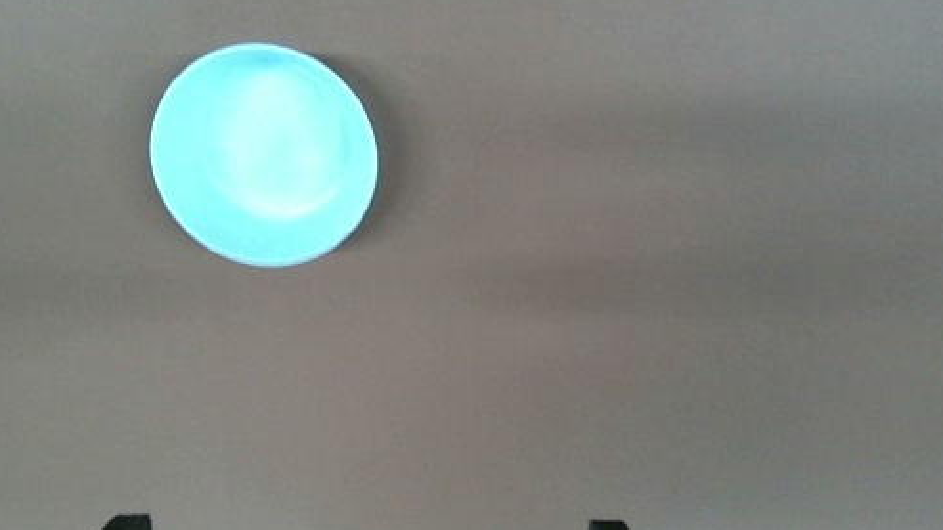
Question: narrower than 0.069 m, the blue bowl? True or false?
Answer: false

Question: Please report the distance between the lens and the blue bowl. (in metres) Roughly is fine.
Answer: 0.43 m

